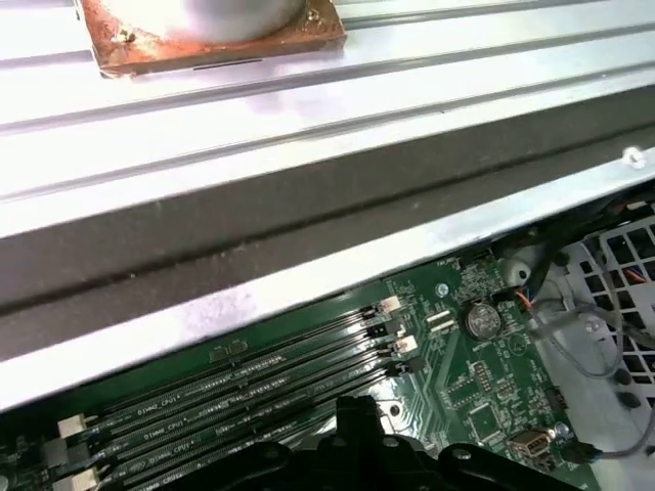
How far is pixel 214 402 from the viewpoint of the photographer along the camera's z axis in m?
0.181

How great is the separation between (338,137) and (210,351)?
0.494 ft

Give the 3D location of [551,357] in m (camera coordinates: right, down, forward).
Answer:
(0.138, 0.065, 0.247)

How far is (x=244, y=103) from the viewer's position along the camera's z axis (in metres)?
0.249

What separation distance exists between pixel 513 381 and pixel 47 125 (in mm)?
291

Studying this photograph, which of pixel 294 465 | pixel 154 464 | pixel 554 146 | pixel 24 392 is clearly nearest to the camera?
pixel 24 392

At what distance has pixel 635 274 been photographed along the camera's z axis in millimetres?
232

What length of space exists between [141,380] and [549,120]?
0.180 m

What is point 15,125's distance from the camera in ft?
0.697

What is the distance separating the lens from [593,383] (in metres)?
0.252

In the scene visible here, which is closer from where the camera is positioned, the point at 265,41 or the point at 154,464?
the point at 154,464

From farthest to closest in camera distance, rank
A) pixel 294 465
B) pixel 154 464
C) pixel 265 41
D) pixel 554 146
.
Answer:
pixel 265 41 > pixel 154 464 > pixel 294 465 > pixel 554 146

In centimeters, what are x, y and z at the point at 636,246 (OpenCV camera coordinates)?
(17.5, -0.3, 22.7)

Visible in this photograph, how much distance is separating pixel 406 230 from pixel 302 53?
0.794ft

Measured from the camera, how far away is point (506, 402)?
0.219m

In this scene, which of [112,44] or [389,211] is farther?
[112,44]

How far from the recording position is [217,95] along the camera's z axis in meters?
0.246

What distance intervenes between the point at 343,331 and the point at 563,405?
0.132 meters

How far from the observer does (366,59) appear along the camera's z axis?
0.890ft

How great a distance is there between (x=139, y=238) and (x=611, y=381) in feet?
0.999

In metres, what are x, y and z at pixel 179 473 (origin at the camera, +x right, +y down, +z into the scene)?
(-0.061, 0.092, 0.165)

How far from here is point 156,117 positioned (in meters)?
0.233

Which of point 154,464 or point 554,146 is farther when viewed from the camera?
point 154,464
